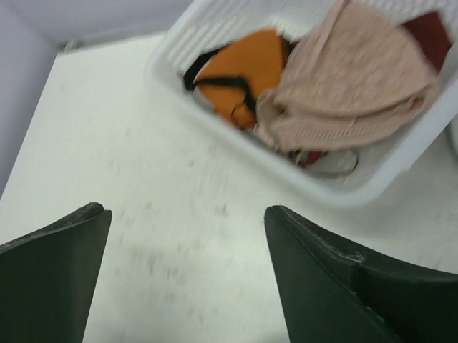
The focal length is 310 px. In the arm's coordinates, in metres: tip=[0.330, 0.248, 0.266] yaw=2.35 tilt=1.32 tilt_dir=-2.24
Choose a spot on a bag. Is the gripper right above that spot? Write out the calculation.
Bag: pixel (357, 87)
Where the gripper would land: (288, 266)
Offset right in the picture: about 0.106 m
Offset up in the picture: about 0.166 m
Picture right, in the arm's axes = (cos(yaw), sin(yaw)) = (cos(2.35), sin(2.35)) = (-0.703, 0.711)
Picture up, in the arm's axes = (-sin(yaw), cos(yaw)) = (-0.711, -0.703)
Move = offset right * picture right + offset up * picture up = 0.106 * (-0.703, 0.711) + 0.166 * (-0.711, -0.703) = (-0.193, -0.041) m
Goal = tip + move = (0.330, 0.248) + (-0.193, -0.041) = (0.137, 0.207) m
Distance to move = sqrt((-0.193)^2 + (-0.041)^2) = 0.197 m
Lined up (within 0.02 m)? 0.197 >= 0.02, so no
